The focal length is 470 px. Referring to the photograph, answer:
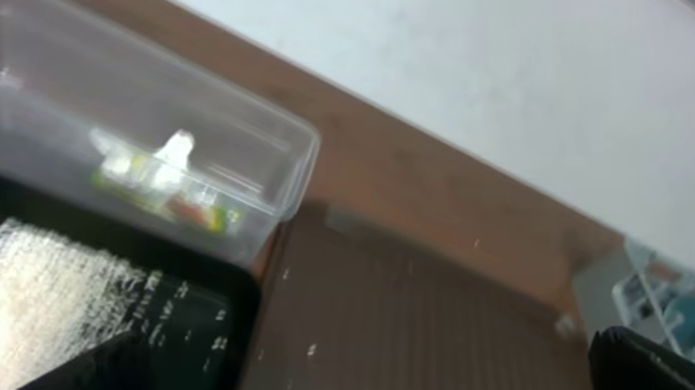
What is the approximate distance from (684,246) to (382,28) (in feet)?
2.370

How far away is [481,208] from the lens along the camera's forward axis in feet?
2.299

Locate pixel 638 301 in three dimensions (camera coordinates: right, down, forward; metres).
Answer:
(0.355, 0.131, 0.558)

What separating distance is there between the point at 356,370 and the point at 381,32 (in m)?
0.483

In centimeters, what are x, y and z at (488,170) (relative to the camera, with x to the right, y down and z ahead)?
(24.0, -4.1, 79.1)

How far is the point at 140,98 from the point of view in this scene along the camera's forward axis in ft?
1.514

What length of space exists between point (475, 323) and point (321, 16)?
0.473 metres

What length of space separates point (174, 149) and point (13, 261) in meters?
0.155

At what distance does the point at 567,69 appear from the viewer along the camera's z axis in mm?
695

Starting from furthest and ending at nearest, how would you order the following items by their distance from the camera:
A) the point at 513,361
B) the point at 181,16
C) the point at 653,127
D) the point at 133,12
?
the point at 653,127 > the point at 181,16 > the point at 133,12 > the point at 513,361

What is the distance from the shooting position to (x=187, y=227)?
0.401m

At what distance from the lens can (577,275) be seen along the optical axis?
67.4 cm

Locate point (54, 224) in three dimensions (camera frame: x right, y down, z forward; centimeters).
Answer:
(-22.7, 2.3, 37.6)

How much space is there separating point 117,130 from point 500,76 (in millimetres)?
533

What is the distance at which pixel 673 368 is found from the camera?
7.0 centimetres

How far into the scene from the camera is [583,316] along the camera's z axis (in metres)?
0.627

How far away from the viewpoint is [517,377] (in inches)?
19.78

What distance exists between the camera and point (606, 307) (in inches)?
23.56

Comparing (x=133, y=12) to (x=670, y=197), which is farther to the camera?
(x=670, y=197)

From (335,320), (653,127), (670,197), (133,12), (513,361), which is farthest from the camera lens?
(670,197)

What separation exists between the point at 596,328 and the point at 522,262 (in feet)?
0.405

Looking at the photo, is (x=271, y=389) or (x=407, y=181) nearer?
(x=271, y=389)

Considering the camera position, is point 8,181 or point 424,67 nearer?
point 8,181
